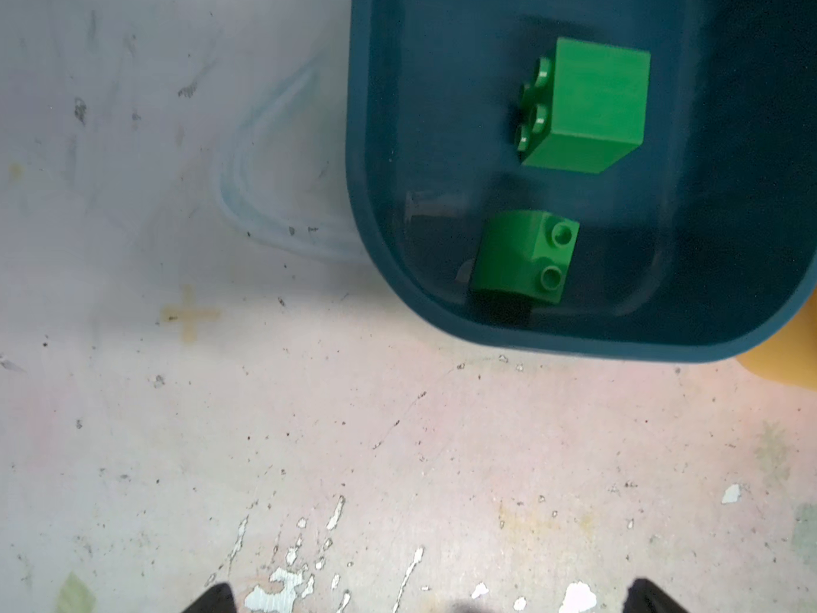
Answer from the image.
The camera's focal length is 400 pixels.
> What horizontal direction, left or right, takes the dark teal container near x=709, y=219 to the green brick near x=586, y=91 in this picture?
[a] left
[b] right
a
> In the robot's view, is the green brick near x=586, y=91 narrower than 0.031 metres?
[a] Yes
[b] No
b
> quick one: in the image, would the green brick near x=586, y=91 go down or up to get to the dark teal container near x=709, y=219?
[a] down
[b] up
a
